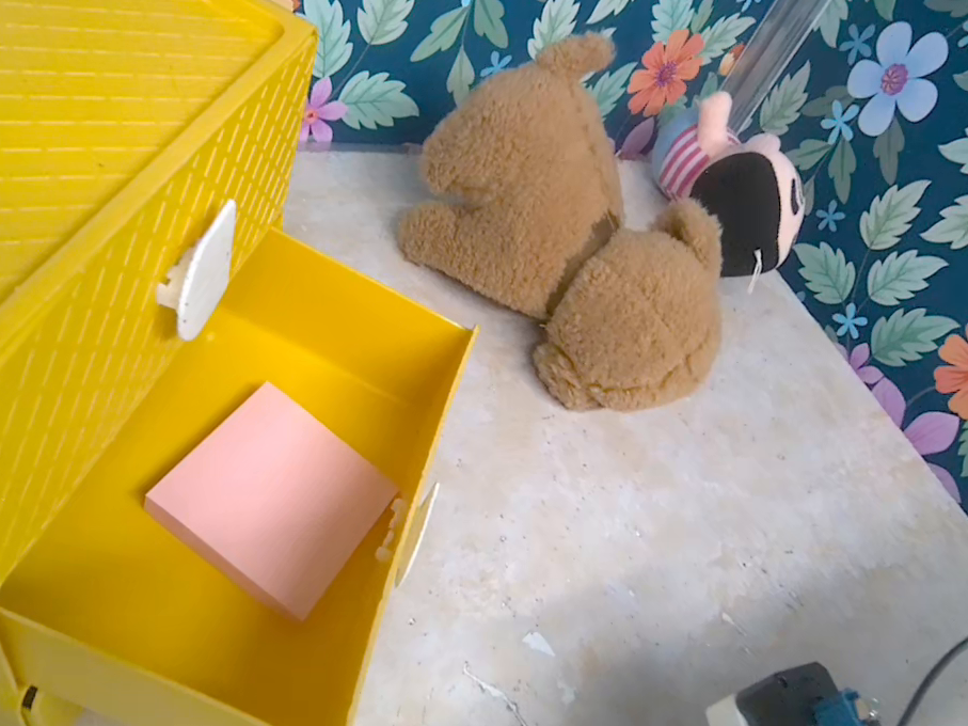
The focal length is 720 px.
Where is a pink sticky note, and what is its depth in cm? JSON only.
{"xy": [272, 500], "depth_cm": 29.6}
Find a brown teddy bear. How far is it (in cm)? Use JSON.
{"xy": [528, 237], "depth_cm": 47.4}
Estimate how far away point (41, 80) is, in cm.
19.1
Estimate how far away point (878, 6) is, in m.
0.68
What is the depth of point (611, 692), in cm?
40.9
